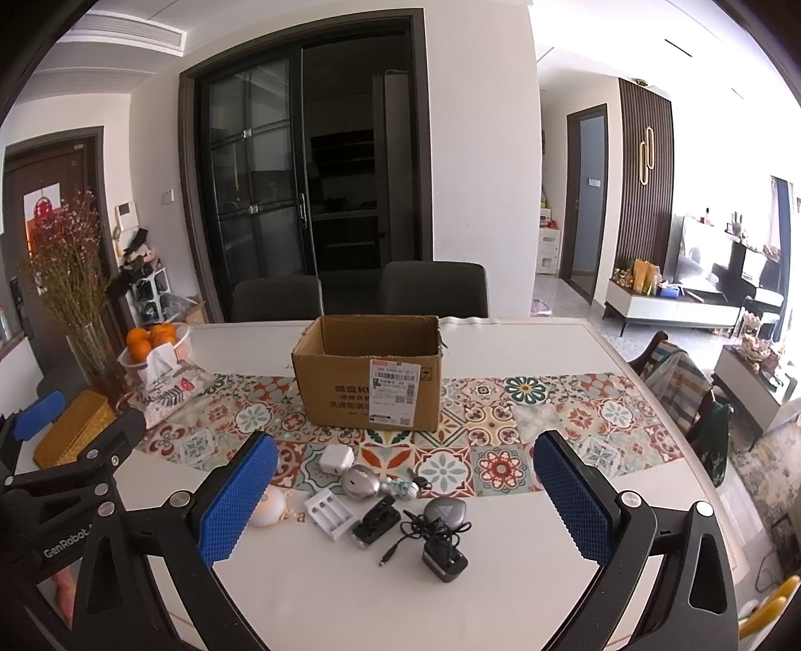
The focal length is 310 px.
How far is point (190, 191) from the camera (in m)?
1.44
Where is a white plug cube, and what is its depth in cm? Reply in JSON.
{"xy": [337, 459], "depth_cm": 43.4}
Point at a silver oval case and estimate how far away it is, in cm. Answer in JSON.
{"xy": [362, 482], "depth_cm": 39.8}
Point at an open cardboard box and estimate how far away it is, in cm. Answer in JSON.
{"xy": [368, 381], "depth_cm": 46.1}
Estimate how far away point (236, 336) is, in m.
0.86
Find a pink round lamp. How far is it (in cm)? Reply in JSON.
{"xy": [266, 507], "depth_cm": 35.0}
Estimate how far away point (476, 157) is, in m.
1.35
